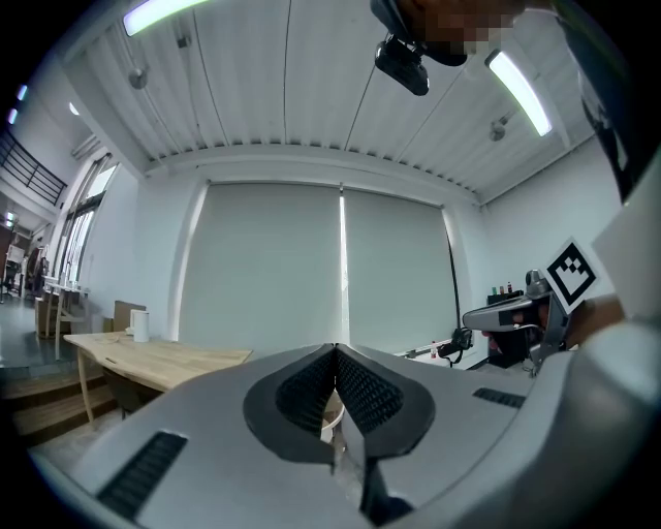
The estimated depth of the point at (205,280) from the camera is 1319mm.
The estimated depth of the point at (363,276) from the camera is 1649mm.
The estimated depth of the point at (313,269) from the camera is 1586mm.
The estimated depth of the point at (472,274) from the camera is 1746mm.
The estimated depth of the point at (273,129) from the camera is 1314mm.
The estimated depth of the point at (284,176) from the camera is 1666mm.
